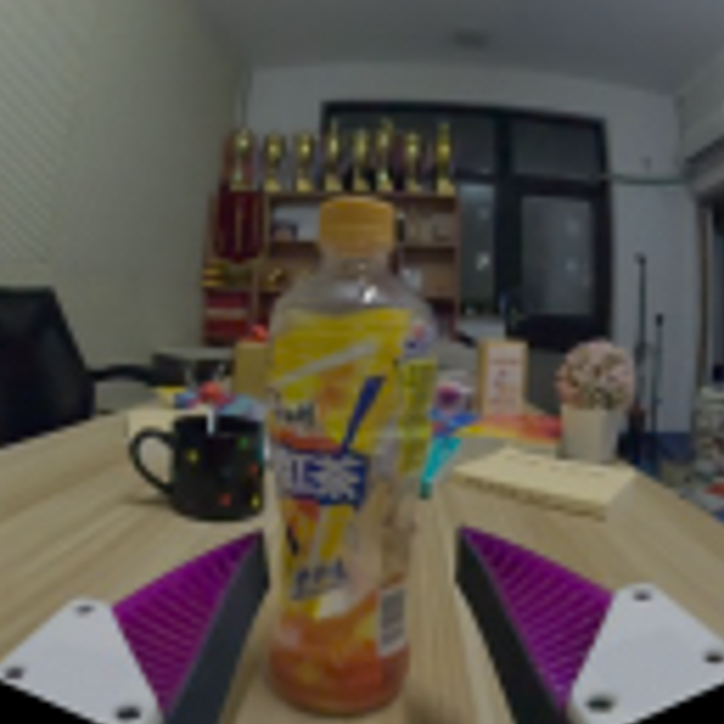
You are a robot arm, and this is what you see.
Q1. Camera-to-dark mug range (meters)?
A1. 0.38 m.

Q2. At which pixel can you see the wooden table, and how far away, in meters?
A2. (19, 535), 0.29 m

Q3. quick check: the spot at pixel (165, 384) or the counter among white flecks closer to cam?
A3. I don't see the counter among white flecks anywhere in the frame.

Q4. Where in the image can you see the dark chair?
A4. (30, 356)

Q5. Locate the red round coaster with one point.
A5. I don't see a red round coaster.

